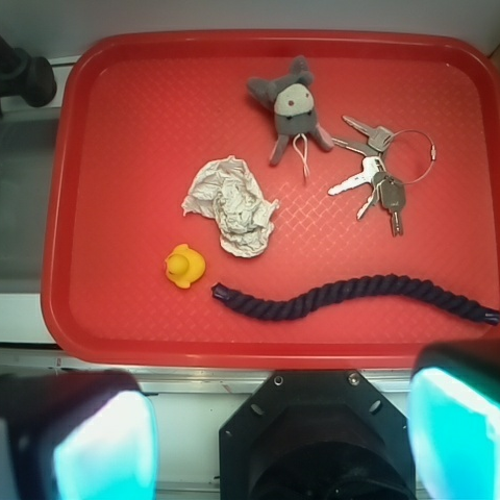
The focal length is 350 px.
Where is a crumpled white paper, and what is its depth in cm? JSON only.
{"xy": [231, 204], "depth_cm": 29.4}
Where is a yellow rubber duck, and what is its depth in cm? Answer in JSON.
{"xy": [183, 267], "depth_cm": 29.1}
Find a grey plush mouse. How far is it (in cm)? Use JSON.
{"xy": [291, 103], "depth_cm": 30.0}
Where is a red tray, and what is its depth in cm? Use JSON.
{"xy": [134, 125], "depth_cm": 31.9}
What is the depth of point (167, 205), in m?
0.310
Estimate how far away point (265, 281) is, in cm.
30.3
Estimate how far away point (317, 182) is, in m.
0.316
